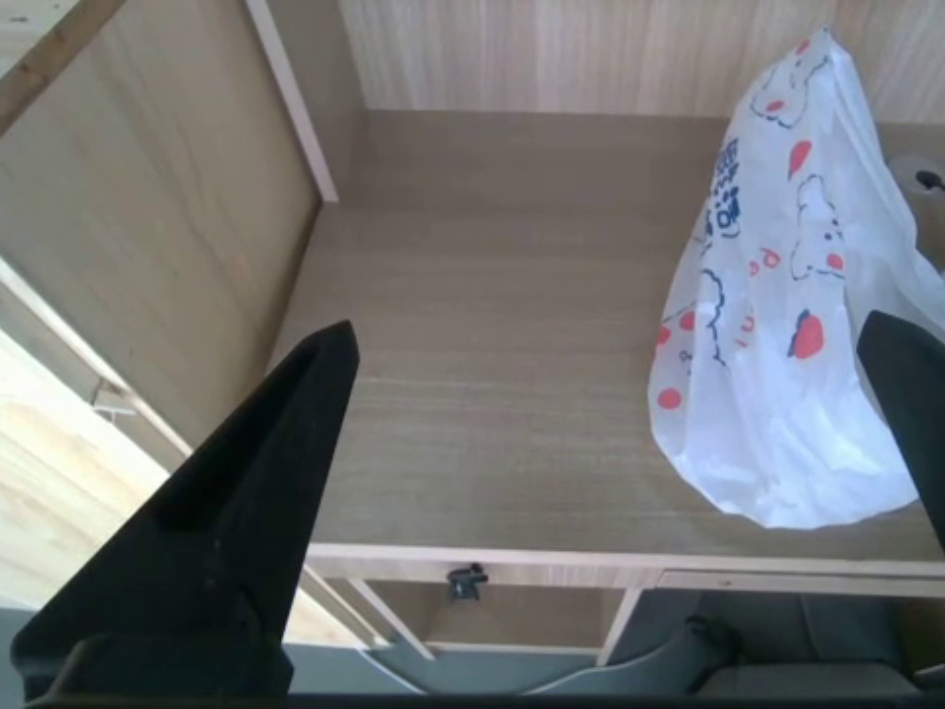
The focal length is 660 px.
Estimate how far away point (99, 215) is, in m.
0.340
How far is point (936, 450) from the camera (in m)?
0.101
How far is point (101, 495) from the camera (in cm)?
47.9
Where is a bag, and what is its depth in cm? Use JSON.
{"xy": [780, 337], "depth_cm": 37.2}
